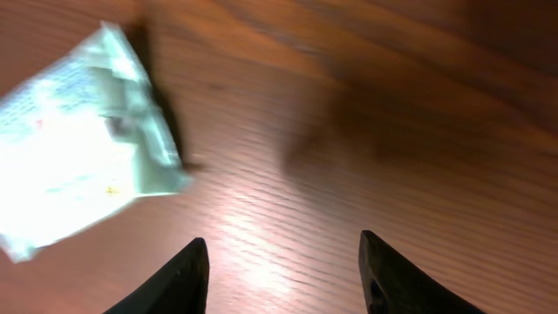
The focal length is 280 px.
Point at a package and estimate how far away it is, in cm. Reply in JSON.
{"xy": [90, 158], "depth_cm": 12.8}
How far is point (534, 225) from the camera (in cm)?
11.9
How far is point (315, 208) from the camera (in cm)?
13.7
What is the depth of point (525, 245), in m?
0.121
